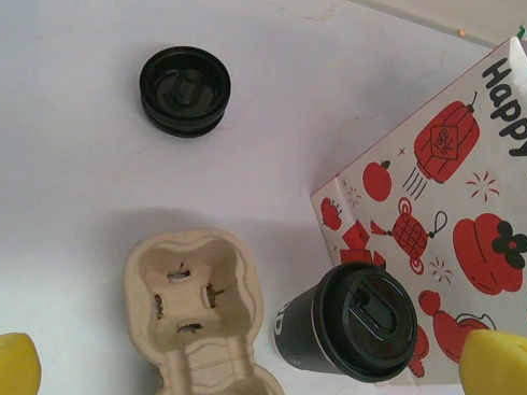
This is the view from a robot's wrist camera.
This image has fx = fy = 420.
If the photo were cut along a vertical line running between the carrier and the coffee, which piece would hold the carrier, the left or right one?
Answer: left
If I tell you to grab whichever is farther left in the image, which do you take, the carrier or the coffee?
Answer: the carrier
